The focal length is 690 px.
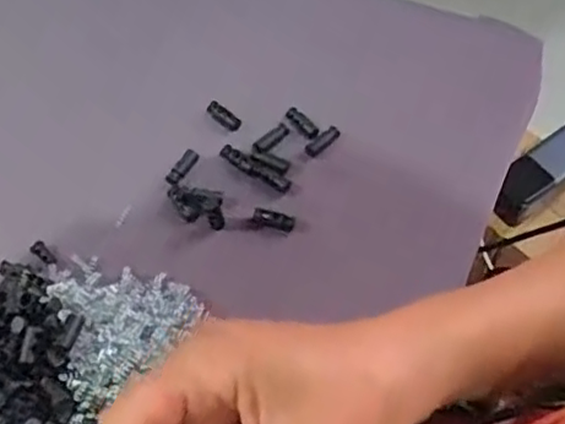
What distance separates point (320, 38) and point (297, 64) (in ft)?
0.127

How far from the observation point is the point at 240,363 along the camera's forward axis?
239mm

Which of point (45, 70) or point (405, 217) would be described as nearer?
point (405, 217)

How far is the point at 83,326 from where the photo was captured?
35.9 cm

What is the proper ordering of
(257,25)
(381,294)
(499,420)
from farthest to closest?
(257,25) > (381,294) > (499,420)

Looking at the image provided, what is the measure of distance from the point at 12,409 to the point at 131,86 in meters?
0.410

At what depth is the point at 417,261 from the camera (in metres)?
0.442

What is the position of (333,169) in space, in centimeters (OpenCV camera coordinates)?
(3.2, -2.6, 42.9)

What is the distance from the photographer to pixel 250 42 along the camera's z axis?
0.640 meters

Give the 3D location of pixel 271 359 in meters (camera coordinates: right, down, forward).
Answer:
(-0.004, 0.052, 0.244)

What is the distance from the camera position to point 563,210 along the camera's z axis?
2.731ft

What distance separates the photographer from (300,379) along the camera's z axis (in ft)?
0.803

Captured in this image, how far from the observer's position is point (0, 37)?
26.46 inches

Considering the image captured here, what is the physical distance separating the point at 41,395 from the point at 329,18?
0.382 meters

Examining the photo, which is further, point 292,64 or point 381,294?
point 292,64

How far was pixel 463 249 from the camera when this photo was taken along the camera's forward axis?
0.427 m

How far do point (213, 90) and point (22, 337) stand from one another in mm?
390

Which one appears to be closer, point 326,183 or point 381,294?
point 326,183

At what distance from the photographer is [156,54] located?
0.669 m

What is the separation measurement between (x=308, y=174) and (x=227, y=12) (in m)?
0.258

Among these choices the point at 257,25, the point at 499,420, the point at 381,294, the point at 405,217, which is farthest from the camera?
the point at 257,25

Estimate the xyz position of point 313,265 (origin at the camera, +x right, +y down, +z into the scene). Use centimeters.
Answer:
(2.1, 3.6, 46.6)
